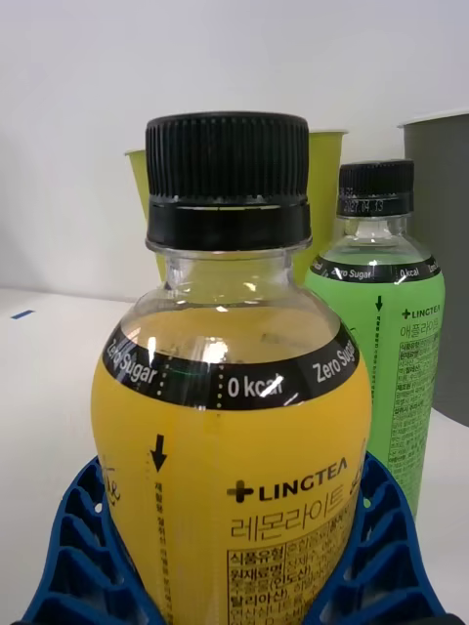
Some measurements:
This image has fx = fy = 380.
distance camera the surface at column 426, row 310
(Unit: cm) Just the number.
15.6
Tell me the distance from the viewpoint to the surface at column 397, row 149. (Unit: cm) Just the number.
39.8
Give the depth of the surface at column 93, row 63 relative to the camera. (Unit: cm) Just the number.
51.8
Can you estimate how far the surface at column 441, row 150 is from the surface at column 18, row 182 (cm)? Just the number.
68.5
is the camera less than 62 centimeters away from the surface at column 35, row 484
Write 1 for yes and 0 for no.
1
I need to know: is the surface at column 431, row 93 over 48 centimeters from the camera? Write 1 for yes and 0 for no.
0
